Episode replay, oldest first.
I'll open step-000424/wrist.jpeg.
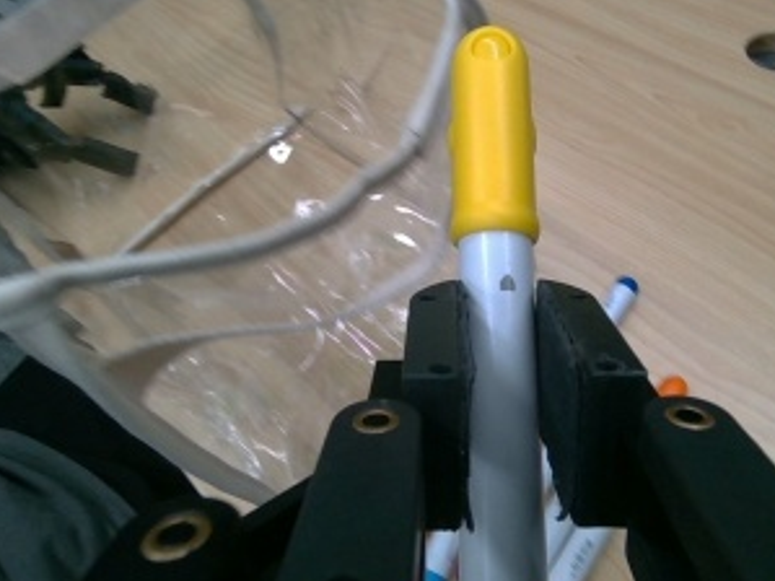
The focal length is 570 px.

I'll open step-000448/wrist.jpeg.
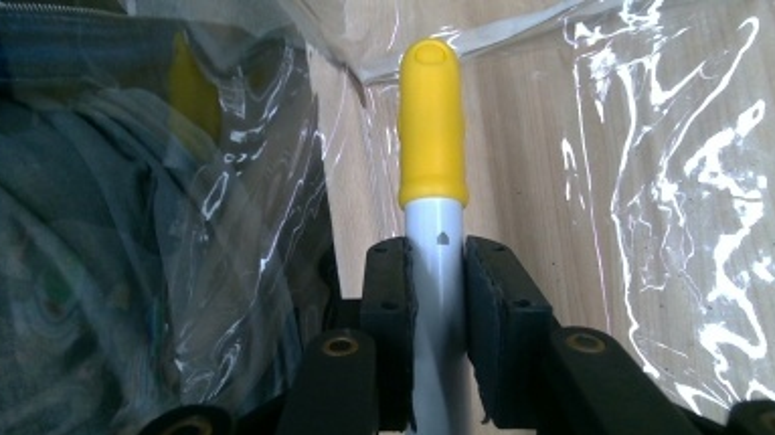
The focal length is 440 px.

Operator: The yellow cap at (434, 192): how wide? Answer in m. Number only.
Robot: 0.017
